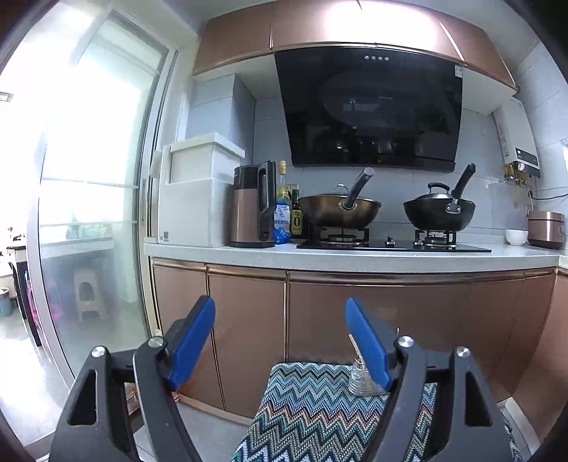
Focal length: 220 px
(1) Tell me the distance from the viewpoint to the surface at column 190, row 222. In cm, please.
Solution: Its depth is about 65.3 centimetres.
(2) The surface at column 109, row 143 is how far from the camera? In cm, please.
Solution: The surface at column 109, row 143 sits about 65.1 centimetres away.
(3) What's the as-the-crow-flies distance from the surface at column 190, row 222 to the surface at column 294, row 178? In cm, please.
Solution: It comes to 66.0 centimetres.
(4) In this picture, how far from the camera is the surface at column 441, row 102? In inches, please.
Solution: I'd estimate 23.7 inches.
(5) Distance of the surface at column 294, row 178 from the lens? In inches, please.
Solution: I'd say 44.6 inches.
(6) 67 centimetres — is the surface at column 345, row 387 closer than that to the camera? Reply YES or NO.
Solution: YES.
